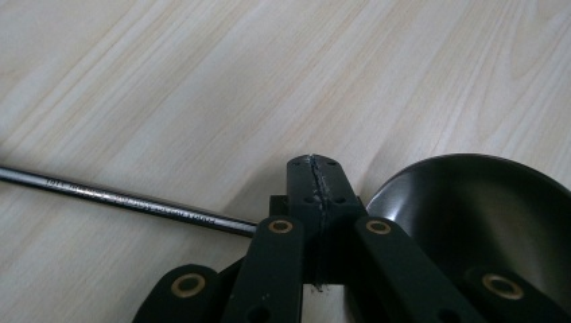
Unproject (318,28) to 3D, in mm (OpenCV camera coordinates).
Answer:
(15, -62, 135)

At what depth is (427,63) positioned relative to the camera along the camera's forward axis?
139 mm

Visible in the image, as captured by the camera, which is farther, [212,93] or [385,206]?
[212,93]

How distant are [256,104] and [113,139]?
5.7 cm

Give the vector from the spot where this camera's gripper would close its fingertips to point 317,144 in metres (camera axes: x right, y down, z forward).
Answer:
(0.004, -0.015, 0.009)

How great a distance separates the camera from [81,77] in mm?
116

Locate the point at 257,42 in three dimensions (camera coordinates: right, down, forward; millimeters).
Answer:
(-12, -53, 129)

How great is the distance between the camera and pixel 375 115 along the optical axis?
12.9 centimetres

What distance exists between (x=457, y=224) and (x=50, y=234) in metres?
0.144

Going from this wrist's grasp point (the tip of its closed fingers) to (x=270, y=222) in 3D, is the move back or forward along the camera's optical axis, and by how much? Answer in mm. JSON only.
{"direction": "back", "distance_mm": 40}

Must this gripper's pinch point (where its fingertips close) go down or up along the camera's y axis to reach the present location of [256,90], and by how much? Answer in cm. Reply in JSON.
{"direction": "up", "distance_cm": 3.8}

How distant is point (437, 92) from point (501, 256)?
7.5cm

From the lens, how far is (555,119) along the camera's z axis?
0.142m

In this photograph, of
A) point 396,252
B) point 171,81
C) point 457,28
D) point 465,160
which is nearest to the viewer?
point 396,252

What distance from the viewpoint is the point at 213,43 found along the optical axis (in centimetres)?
12.7

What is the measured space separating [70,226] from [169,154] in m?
0.042

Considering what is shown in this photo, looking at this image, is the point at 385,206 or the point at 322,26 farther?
the point at 322,26

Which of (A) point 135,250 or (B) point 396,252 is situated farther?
(A) point 135,250

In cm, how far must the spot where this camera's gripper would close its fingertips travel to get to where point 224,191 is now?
3.4

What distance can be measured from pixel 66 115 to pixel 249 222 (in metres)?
0.082

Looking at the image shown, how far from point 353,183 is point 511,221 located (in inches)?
2.17

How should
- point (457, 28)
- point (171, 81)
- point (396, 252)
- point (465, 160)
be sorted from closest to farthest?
point (396, 252), point (465, 160), point (171, 81), point (457, 28)

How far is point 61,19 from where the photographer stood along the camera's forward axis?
0.394 feet

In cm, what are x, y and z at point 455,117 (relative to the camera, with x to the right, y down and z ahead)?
(7.9, -2.0, 13.5)

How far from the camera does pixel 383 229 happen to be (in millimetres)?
72

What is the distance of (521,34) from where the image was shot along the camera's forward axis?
0.151 m

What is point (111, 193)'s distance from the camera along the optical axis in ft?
0.350
